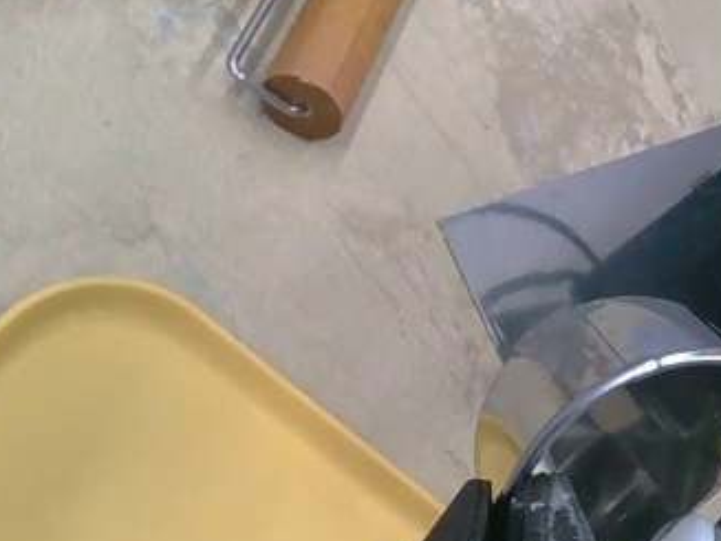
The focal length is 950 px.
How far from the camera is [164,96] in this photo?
328mm

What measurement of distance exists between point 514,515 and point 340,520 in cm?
16.8

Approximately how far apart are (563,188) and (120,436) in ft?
0.468

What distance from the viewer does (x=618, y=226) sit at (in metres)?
0.205

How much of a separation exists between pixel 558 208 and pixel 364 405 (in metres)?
0.129

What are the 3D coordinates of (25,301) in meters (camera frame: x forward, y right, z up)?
(0.270, -0.085, -0.009)

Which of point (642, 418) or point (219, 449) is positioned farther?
point (219, 449)

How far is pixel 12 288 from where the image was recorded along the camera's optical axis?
283 mm

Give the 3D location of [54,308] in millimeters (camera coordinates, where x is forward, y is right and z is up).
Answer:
(278, -80, -11)

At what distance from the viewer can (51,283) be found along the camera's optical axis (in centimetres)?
28.8

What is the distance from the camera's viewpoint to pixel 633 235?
8.14 inches

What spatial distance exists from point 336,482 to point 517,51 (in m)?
0.210

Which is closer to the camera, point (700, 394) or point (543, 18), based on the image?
point (700, 394)

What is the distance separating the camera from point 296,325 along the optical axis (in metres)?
0.311

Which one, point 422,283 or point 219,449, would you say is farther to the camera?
point 422,283

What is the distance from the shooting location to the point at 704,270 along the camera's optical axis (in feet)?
0.700

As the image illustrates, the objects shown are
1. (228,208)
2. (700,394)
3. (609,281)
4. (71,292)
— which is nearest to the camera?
(700,394)

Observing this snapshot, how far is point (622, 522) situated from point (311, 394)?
0.553 feet

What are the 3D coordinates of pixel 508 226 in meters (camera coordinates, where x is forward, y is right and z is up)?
(0.193, 0.030, 0.009)

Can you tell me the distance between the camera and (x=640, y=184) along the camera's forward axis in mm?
212

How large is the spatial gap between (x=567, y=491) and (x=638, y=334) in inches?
1.02

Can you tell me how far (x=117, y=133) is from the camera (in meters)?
0.315

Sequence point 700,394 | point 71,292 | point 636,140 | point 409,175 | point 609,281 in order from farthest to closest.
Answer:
point 636,140 → point 409,175 → point 71,292 → point 609,281 → point 700,394
